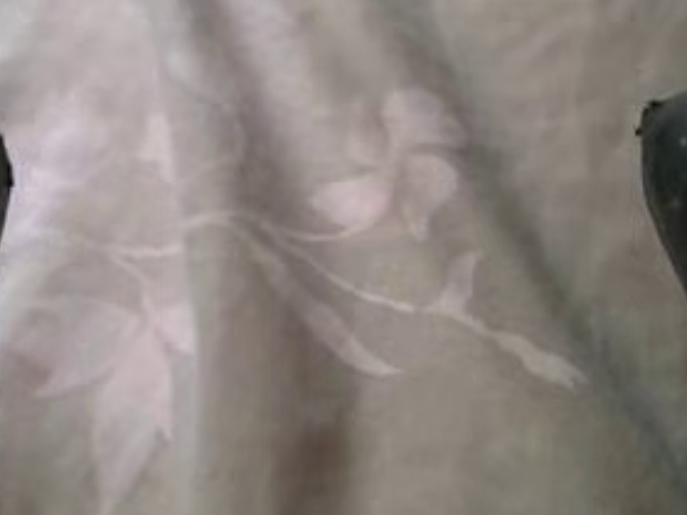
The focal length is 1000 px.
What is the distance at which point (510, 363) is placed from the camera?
6.94 inches

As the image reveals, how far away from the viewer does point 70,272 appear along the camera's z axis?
21.9cm

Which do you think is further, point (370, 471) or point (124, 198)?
point (124, 198)

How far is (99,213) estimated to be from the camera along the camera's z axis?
226mm

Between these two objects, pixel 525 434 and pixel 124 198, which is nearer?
pixel 525 434

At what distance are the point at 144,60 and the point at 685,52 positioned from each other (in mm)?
132

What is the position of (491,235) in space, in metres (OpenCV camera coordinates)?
(0.028, -0.004, 0.192)

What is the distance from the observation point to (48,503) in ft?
0.626

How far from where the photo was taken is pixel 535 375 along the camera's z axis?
6.85 inches

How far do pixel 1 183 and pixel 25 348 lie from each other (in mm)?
114

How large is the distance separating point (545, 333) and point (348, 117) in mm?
69

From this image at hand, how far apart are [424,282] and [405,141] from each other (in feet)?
0.118

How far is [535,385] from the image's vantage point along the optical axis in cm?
17.3

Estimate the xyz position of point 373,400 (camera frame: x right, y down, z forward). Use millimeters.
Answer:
(5, 25, 179)

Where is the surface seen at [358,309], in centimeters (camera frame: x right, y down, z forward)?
(0.3, 1.0, 19.1)

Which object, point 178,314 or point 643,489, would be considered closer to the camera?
point 643,489

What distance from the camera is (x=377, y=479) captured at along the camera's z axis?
0.171 metres

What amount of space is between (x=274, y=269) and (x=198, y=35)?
0.078 m

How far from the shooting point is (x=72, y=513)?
0.188 m

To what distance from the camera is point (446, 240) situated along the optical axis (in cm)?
19.4

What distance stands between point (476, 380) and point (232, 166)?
77 mm
